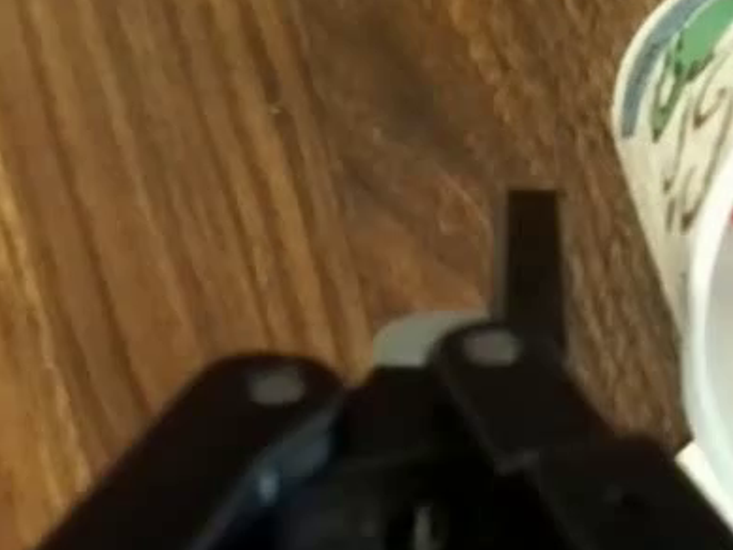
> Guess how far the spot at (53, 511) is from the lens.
Roughly 30.7 centimetres.
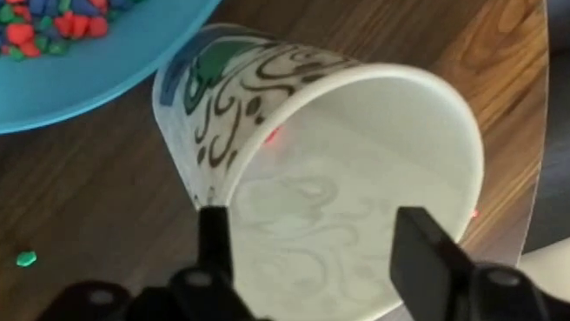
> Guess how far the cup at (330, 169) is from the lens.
Roughly 25.3 centimetres.
